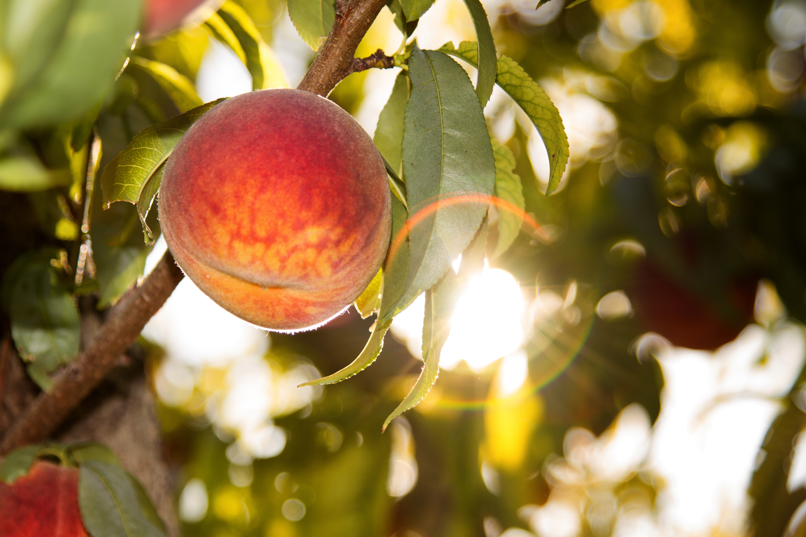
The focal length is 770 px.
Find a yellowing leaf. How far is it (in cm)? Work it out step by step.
Location: (528, 104)
Opposite edges: (471, 41), (567, 164)
Apparent span = √((567 − 471)² + (164 − 41)²) = 156 px
Real span ≈ 5.3 cm
Distance = focal length × real span ÷ apparent span = 770 × 5.3 ÷ 156 = 26.2 cm
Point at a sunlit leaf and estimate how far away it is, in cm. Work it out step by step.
Location: (441, 169)
Opposite edges: (429, 288), (448, 58)
Apparent span = √((448 − 429)² + (288 − 58)²) = 231 px
Real span ≈ 7.0 cm
Distance = focal length × real span ÷ apparent span = 770 × 7.0 ÷ 231 = 23.3 cm
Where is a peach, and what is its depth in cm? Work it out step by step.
Location: (277, 208)
Opposite edges: (229, 99), (326, 319)
Apparent span = √((326 − 229)² + (319 − 99)²) = 240 px
Real span ≈ 7.2 cm
Distance = focal length × real span ÷ apparent span = 770 × 7.2 ÷ 240 = 23.1 cm
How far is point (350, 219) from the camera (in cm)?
22.7
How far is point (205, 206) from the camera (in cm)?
22.5
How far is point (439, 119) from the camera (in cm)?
24.2
